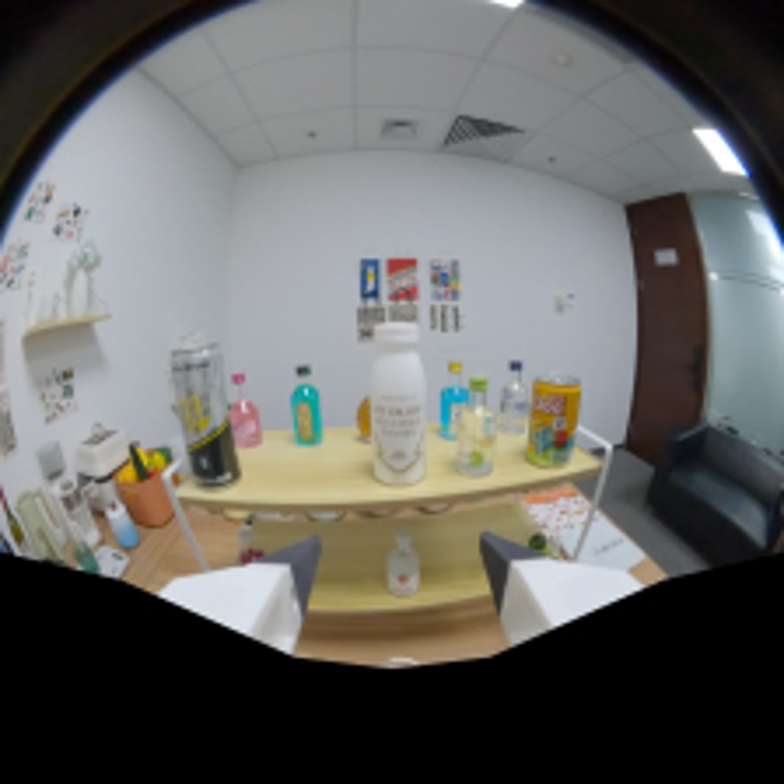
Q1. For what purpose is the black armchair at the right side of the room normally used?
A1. It is normally used for sitting.

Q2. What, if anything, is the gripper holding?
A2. The gripper is not holding anything.

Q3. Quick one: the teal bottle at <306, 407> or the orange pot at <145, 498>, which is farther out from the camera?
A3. the orange pot

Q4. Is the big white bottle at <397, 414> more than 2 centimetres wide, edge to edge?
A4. yes

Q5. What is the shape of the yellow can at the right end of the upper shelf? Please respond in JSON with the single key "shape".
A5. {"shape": "cylinder"}

